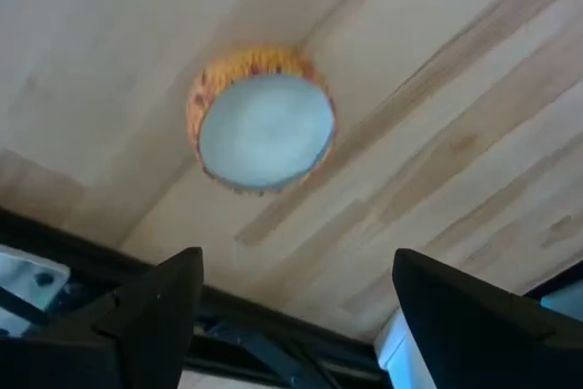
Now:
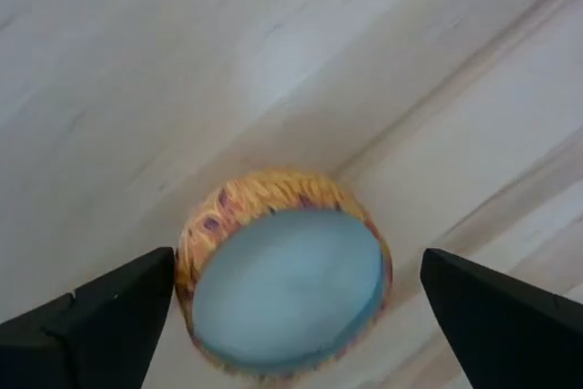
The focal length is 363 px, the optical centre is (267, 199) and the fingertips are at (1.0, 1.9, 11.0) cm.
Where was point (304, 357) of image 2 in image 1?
[289, 178]
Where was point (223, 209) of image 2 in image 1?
[205, 87]
